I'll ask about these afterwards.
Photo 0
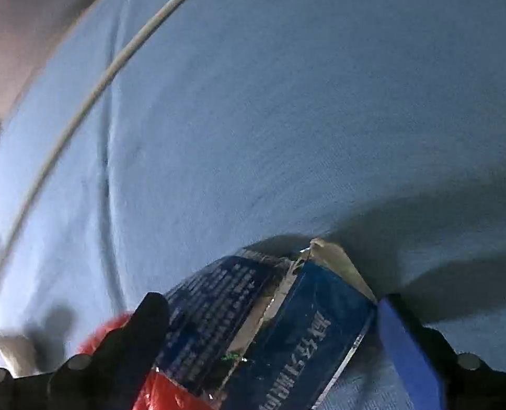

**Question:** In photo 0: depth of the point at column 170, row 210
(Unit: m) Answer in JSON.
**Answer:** {"result_m": 0.169}

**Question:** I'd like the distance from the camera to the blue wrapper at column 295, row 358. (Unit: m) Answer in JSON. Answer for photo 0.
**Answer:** {"result_m": 0.096}

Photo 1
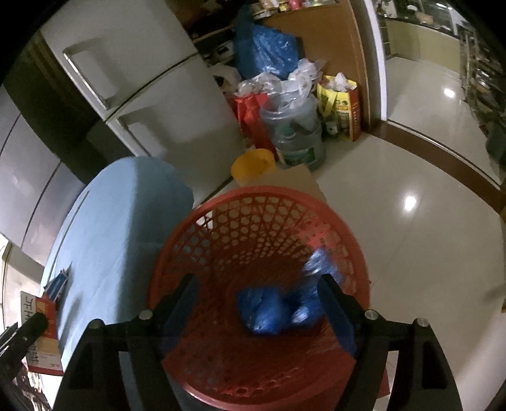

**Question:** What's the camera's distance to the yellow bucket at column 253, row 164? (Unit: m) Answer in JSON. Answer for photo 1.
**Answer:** {"result_m": 0.840}

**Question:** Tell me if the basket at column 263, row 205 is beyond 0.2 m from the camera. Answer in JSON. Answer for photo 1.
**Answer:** {"result": true}

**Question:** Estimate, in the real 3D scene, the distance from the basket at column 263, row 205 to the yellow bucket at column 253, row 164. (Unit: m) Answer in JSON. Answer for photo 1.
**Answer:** {"result_m": 0.644}

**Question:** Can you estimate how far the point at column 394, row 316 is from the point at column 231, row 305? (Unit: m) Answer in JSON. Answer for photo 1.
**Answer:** {"result_m": 0.579}

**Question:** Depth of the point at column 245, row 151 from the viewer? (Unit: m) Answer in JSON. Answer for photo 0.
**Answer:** {"result_m": 0.158}

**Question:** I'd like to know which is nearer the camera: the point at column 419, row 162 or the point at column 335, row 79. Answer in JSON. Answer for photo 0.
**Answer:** {"result": "point at column 419, row 162"}

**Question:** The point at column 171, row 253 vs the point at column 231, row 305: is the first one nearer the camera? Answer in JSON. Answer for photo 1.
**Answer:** {"result": true}

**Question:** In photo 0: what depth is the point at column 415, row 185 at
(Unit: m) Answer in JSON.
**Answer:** {"result_m": 0.116}

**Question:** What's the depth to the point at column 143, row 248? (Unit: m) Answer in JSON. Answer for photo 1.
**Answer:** {"result_m": 0.210}

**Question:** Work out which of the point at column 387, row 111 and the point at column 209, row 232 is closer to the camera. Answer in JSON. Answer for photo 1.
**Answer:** {"result": "point at column 209, row 232"}

